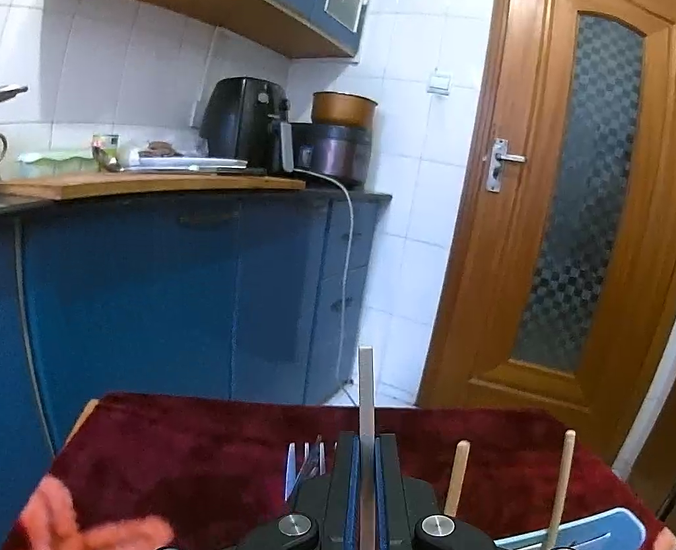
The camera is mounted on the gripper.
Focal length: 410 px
camera range to pixel x=138, y=313 (centimeters): 62.4
pixel x=180, y=332 distance from lens (centimeters): 73.0
est. distance pixel x=482, y=302 to pixel x=129, y=149 (centimeters): 117.4
camera range to pixel x=482, y=302 (centimeters): 131.4
estimated depth of pixel x=129, y=149 (centimeters): 92.1
